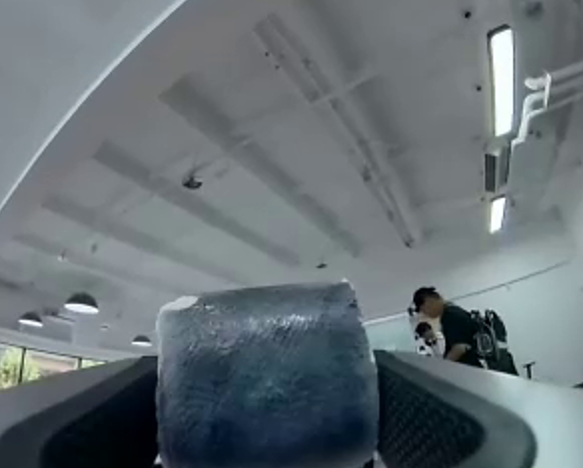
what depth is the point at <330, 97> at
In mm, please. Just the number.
2557
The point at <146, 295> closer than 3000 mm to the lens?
no
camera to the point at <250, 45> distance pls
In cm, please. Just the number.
226.6
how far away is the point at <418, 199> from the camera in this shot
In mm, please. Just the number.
4582
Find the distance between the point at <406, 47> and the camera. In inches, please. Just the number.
90.4
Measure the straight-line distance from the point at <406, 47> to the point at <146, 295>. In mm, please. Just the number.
6815
